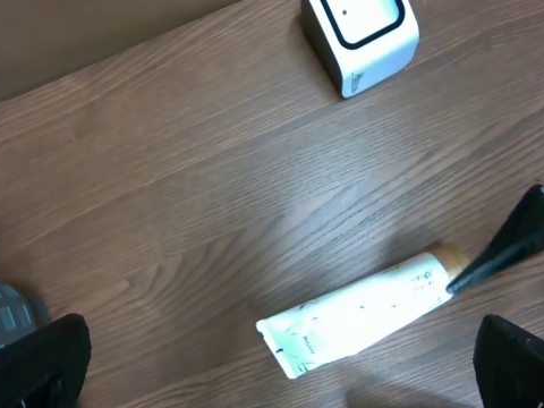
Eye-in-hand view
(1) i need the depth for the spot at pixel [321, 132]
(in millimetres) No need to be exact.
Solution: approx. 417 mm
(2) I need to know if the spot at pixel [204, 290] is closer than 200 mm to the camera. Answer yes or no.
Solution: no
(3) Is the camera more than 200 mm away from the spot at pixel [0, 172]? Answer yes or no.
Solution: yes
